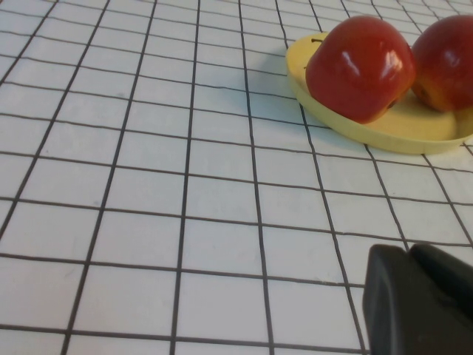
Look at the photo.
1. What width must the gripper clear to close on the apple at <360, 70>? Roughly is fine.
73 mm
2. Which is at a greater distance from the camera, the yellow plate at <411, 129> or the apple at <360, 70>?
the yellow plate
